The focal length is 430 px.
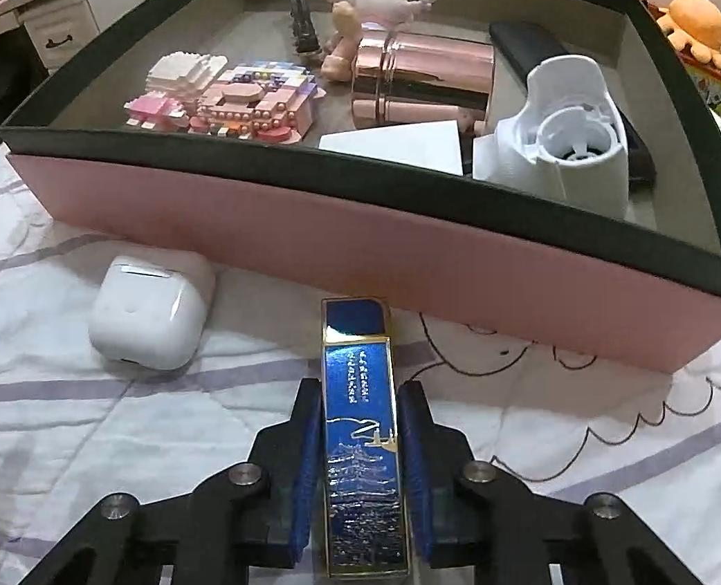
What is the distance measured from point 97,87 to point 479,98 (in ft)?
0.602

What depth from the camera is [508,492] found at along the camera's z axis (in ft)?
0.229

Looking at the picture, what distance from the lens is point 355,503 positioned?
0.093 m

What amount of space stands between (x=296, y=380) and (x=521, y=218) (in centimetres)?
8.1

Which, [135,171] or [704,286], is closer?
[704,286]

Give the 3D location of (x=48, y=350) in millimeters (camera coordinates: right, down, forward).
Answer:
(-122, 23, 134)

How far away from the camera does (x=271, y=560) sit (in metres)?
0.064

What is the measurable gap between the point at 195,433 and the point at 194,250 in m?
0.068

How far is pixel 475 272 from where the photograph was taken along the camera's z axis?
113 mm

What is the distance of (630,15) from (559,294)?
22.5 cm

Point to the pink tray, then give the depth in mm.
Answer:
(367,256), 122 mm

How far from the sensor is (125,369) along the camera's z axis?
0.429 ft

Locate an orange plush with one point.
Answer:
(695,24)

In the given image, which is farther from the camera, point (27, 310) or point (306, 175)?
point (27, 310)

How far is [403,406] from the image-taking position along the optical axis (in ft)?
0.350

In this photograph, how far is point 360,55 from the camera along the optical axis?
0.145 meters

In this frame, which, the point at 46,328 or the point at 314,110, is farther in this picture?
the point at 314,110

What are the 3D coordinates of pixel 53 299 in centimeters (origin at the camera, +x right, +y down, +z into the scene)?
(-12.9, 0.3, 14.6)

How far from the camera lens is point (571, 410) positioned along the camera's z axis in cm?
11.9
